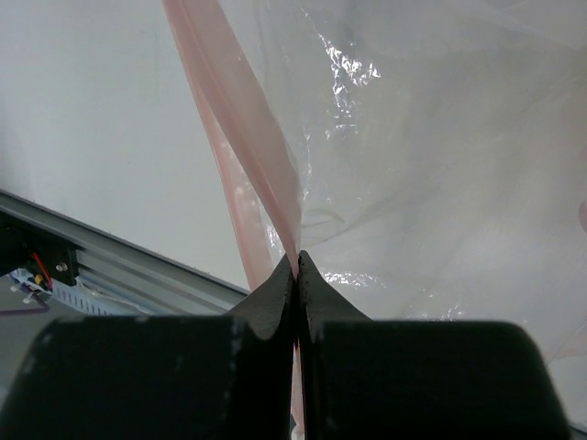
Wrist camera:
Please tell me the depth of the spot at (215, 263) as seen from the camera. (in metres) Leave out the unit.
0.378
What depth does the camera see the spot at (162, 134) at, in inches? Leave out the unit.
13.5
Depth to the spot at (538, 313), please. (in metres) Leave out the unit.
0.267
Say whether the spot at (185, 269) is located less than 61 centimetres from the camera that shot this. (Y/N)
Y.
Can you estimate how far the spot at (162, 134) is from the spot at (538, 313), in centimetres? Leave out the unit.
35.5
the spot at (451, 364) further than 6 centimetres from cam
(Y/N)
N.
